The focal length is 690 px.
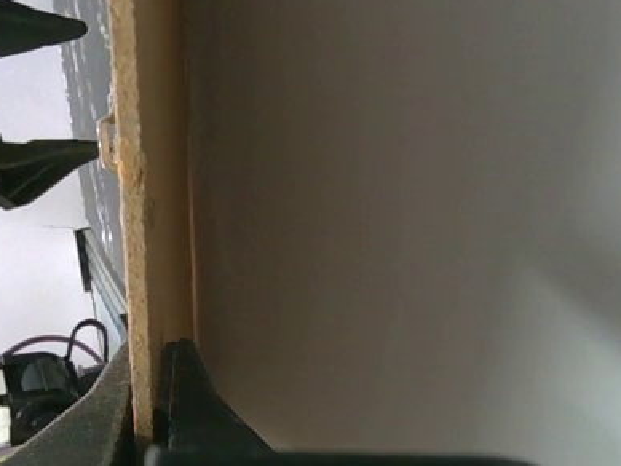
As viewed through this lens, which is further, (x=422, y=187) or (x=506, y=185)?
(x=422, y=187)

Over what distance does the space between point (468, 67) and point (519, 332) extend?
0.249 feet

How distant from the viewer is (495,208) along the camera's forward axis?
0.21 metres

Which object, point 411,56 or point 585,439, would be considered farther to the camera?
point 411,56

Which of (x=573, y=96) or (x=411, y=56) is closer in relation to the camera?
(x=573, y=96)

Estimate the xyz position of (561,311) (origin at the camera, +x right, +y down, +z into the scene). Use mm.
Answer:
(64, 21, 191)

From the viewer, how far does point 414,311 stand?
0.823ft

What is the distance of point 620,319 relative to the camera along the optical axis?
17.2 cm

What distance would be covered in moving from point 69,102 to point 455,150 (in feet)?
2.25

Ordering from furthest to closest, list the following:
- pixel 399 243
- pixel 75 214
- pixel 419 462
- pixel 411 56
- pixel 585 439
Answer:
pixel 75 214 → pixel 399 243 → pixel 411 56 → pixel 585 439 → pixel 419 462

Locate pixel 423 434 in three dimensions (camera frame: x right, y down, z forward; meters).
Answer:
(0.040, 0.073, 0.257)

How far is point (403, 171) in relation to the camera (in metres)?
0.24

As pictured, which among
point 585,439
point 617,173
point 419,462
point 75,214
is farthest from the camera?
point 75,214

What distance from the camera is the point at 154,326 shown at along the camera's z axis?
106 millimetres

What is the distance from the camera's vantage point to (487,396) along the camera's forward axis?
224 mm

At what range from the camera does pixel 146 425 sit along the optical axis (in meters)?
0.09

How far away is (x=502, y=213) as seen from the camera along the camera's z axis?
0.20 meters

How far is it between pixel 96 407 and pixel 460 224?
0.492ft

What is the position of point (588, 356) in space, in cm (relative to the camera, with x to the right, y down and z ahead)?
(6.8, 3.1, 18.3)

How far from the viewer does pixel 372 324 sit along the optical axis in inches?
10.78

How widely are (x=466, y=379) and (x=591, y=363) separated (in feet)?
0.18

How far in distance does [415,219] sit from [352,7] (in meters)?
0.07

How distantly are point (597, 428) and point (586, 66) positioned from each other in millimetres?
87
